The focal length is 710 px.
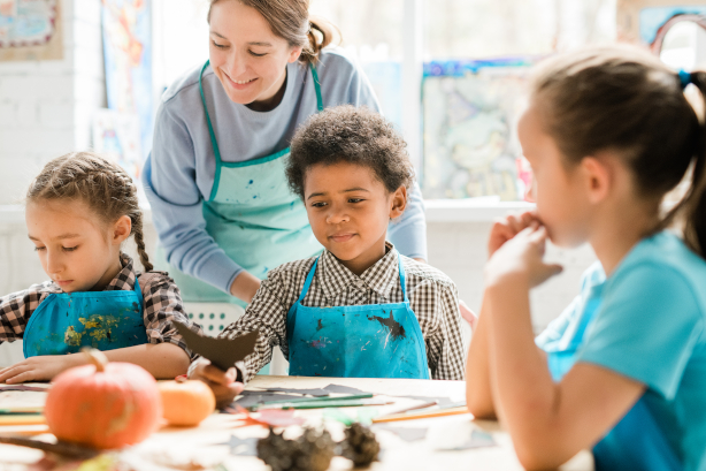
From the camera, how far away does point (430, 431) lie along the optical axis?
0.82 meters

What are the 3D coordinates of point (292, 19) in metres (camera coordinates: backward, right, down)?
(-1.49, -0.13, -0.46)

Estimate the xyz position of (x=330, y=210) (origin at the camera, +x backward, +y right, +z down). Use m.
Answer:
(-1.34, -0.04, -0.05)

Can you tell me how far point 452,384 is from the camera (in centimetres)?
107

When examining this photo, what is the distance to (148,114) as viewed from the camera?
112 inches

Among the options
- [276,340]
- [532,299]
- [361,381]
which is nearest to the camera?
[361,381]

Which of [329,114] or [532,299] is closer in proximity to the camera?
[329,114]

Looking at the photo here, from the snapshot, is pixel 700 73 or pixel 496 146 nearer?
pixel 700 73

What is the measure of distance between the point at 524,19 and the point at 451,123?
46 cm

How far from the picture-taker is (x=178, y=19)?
2890 mm

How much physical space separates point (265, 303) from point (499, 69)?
1.67 m

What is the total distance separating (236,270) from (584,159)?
1056 millimetres

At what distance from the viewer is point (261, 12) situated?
145 cm

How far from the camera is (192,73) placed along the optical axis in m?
1.66

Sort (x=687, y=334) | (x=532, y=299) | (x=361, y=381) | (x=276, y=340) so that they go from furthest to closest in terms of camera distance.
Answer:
(x=532, y=299) → (x=276, y=340) → (x=361, y=381) → (x=687, y=334)

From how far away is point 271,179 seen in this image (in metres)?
1.73

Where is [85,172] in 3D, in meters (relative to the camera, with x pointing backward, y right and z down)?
(-1.38, -0.53, -0.13)

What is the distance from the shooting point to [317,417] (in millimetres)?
859

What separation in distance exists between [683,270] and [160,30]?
2.61 meters

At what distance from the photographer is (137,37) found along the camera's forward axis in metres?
2.79

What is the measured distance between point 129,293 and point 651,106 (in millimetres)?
959

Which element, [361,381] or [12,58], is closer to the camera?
[361,381]

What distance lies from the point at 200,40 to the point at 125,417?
242 centimetres
